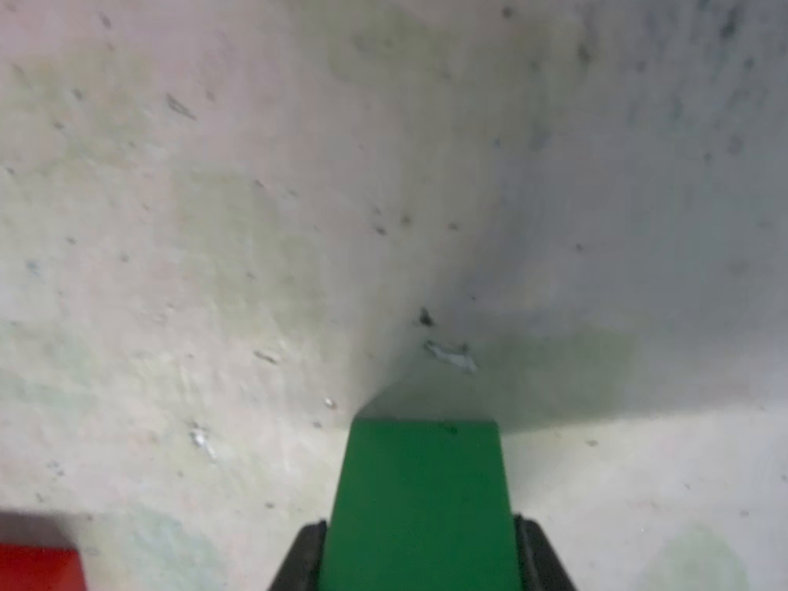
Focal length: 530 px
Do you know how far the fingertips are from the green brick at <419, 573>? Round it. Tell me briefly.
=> The straight-line distance between the gripper tips and the green brick at <419, 573> is 2 cm.
